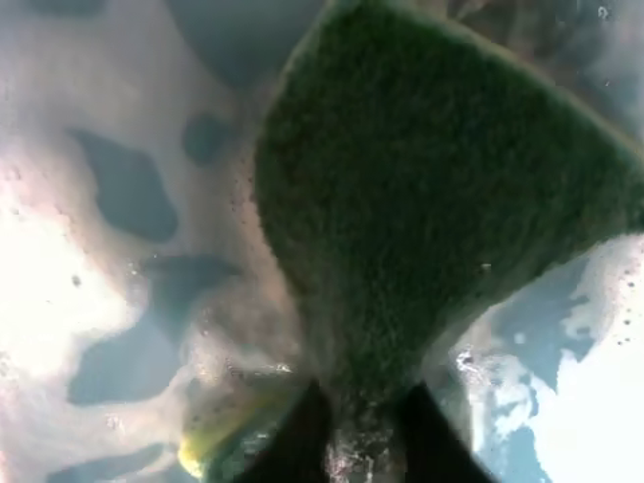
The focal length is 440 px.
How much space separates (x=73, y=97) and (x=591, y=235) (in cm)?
10.1

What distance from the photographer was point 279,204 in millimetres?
82

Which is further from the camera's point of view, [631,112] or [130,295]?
[130,295]

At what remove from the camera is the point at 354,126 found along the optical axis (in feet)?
0.241

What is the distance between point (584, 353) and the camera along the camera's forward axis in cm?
9.2

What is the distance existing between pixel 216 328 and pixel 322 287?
32mm

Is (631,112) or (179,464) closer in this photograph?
(631,112)

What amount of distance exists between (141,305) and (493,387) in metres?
0.082

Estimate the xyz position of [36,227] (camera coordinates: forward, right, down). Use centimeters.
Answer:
(9.7, -5.9, -0.3)

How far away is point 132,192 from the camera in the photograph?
0.093 meters

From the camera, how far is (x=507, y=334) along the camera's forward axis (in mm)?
93

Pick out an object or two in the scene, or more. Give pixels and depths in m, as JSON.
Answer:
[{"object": "green sponge", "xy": [443, 201], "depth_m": 0.074}]

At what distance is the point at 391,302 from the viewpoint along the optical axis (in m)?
0.079

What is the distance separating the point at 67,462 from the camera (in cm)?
11.8

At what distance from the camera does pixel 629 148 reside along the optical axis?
7.6cm

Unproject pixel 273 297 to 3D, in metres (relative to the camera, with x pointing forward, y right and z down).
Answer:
(0.096, -0.010, 0.012)

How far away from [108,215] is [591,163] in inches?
3.70
